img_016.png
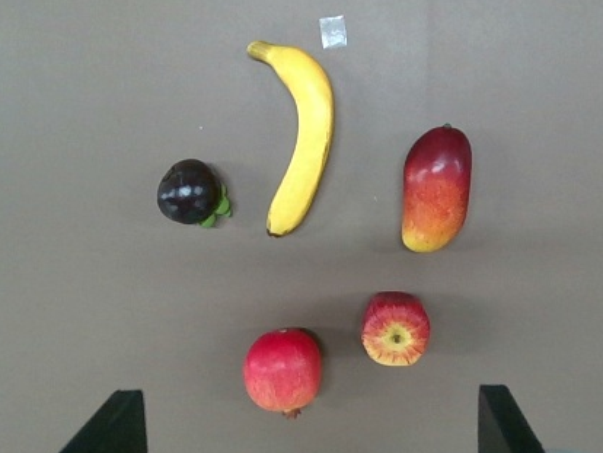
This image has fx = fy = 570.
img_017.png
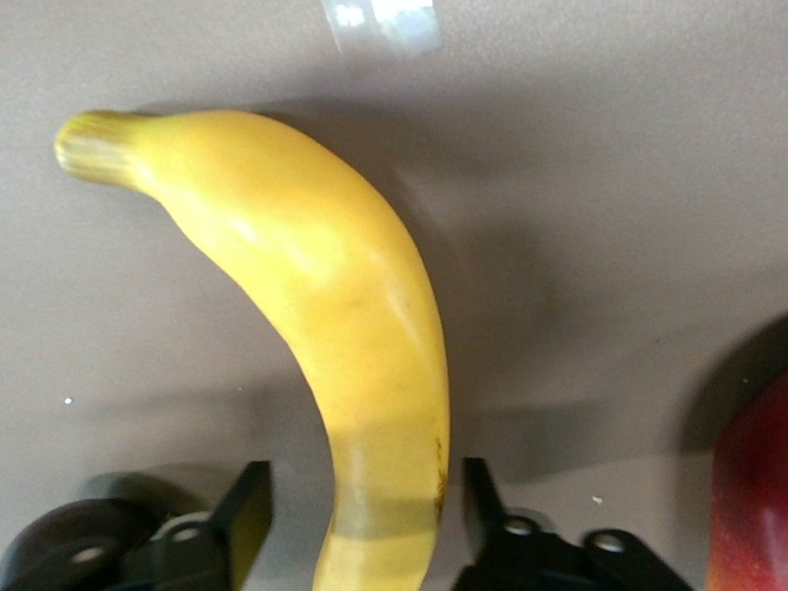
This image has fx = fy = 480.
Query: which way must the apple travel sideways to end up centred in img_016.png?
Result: left
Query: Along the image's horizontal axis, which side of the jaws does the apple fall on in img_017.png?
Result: right
